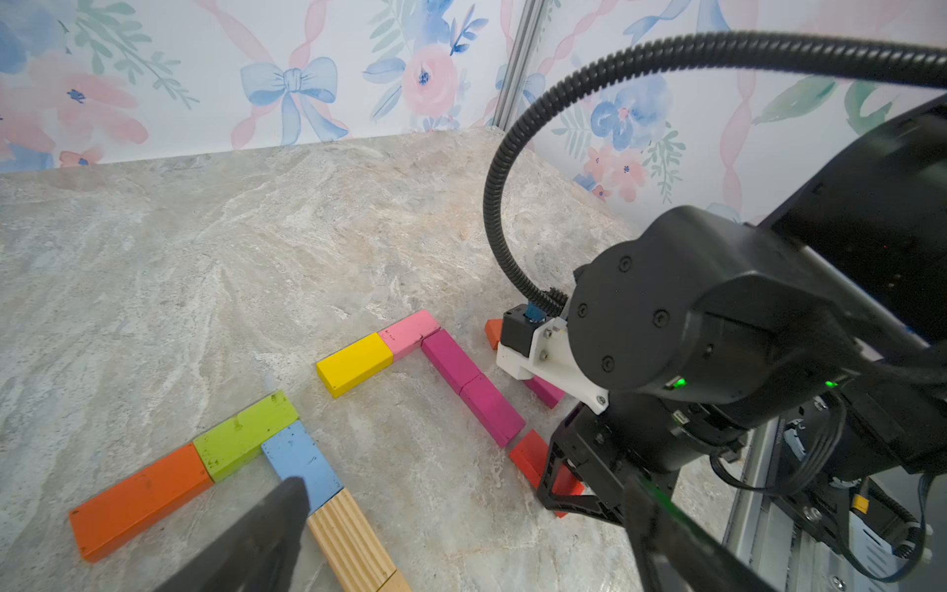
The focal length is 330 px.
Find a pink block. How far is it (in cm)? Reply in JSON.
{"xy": [406, 334], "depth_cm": 31.9}
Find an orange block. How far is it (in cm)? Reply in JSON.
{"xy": [129, 506], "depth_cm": 19.2}
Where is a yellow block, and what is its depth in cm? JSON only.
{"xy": [366, 356], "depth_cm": 29.2}
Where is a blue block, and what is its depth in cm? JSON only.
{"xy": [291, 451], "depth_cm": 23.1}
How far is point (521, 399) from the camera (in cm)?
32.0
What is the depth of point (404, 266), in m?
0.399
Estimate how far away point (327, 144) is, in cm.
52.8
